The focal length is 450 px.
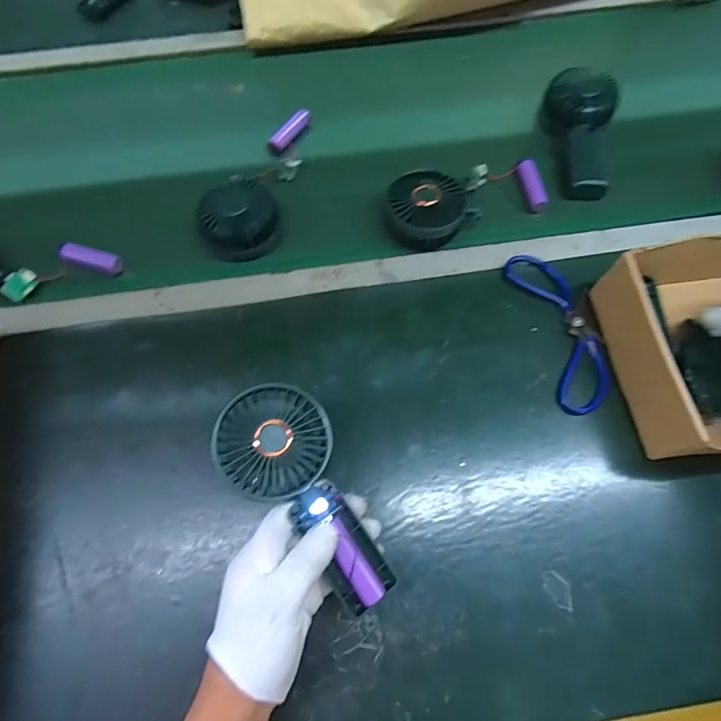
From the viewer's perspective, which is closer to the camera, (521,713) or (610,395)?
(521,713)

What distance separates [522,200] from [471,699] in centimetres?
48.6

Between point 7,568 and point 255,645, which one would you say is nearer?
point 255,645

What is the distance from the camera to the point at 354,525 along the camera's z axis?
13.66 inches

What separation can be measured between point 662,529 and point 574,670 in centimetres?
13.7

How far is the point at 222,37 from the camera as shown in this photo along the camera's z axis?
2.063ft

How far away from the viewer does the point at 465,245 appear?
0.50 m

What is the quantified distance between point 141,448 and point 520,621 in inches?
13.87

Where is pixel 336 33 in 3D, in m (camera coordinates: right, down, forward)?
(-0.033, -0.459, 0.629)

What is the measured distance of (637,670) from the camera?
0.34m

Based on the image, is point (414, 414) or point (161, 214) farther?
point (161, 214)

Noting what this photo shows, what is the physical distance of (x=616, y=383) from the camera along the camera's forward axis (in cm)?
41.5

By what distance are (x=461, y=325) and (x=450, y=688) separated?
1.000 feet

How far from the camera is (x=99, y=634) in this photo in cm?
35.8

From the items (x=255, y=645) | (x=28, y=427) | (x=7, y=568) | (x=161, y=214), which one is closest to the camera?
(x=255, y=645)

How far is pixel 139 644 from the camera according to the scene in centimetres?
35.5

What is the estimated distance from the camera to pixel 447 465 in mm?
398

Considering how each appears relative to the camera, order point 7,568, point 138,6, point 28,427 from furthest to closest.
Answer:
point 138,6, point 28,427, point 7,568

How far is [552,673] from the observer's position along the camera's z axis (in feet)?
1.11

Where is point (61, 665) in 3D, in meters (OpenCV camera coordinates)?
(-0.233, 0.238, 0.350)

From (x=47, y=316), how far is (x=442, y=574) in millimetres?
467

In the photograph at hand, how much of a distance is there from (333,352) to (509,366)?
172mm

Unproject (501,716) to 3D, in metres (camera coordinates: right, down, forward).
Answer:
(0.104, 0.263, 0.332)
